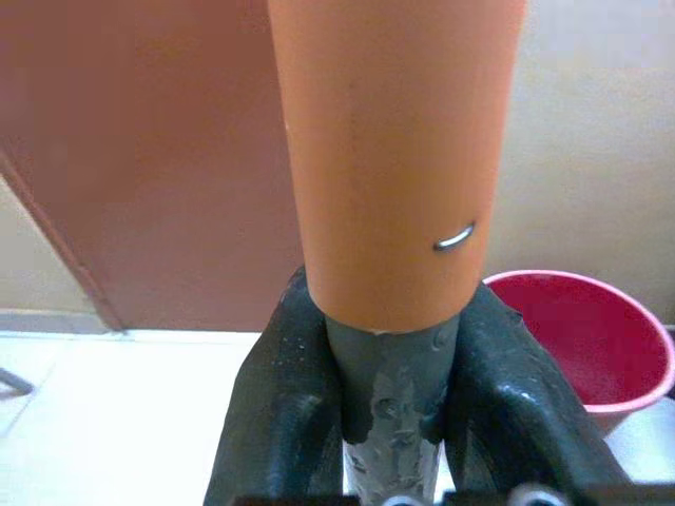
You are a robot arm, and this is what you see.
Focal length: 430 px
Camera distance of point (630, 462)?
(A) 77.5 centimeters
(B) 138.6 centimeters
(A) 77.5 centimeters
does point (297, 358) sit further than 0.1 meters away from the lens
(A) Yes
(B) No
(B) No
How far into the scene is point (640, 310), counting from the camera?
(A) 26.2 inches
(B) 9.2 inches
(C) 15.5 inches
(A) 26.2 inches
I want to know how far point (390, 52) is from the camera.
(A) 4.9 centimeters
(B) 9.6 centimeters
(A) 4.9 centimeters
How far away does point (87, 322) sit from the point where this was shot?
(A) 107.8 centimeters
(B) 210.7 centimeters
(A) 107.8 centimeters
